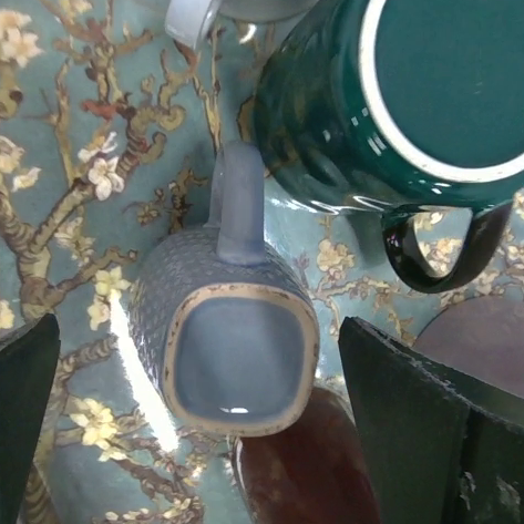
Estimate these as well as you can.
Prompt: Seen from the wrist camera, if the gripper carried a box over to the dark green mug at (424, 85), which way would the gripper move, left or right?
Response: right

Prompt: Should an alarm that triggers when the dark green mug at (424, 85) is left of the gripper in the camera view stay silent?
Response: yes

